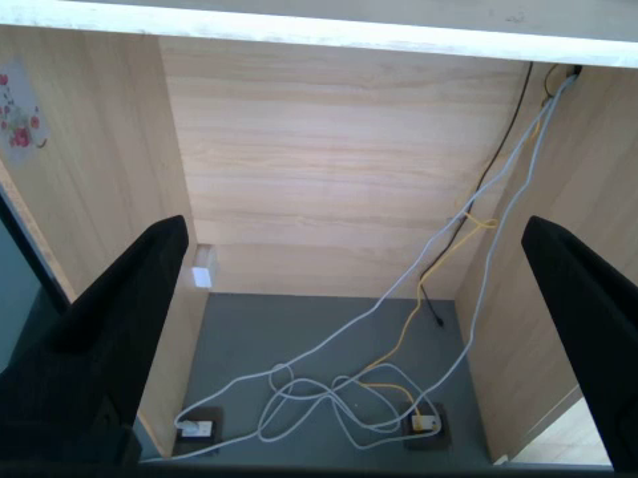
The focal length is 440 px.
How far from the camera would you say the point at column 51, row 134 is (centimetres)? approx. 52 centimetres
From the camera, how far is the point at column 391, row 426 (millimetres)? approx. 1126 millimetres
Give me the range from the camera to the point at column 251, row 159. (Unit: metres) approx. 1.02 metres
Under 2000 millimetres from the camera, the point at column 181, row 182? yes
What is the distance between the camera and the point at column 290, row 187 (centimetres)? approx. 108 centimetres
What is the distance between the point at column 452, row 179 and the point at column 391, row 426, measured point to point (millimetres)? approx. 640 millimetres
